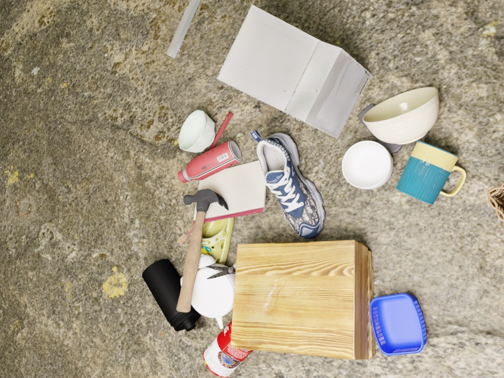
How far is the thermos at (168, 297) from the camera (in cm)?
127.8
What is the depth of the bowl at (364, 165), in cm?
103.7
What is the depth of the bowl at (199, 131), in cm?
128.8
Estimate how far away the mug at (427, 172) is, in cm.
95.6
